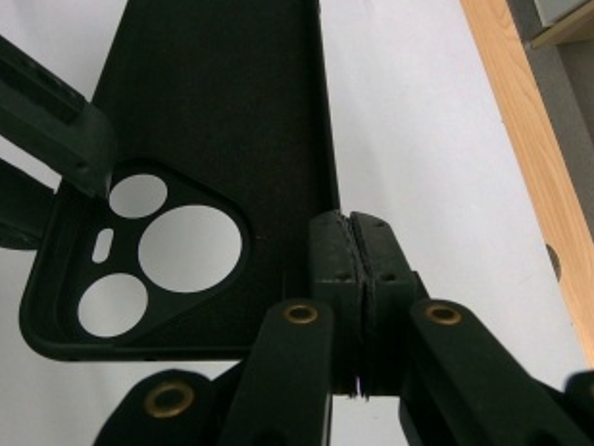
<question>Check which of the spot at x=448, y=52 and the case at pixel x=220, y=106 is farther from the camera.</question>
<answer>the spot at x=448, y=52</answer>
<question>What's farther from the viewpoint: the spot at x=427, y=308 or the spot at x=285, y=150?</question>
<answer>the spot at x=285, y=150</answer>
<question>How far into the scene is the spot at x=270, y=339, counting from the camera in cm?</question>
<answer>6.3 cm</answer>
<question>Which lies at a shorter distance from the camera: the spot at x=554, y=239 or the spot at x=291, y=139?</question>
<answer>the spot at x=291, y=139</answer>
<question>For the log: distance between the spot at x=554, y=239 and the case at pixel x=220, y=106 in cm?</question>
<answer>41.6 cm</answer>
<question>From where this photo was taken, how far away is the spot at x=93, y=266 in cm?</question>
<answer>9.2 cm</answer>
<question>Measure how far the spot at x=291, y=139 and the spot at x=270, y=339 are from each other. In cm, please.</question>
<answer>7.0 cm</answer>
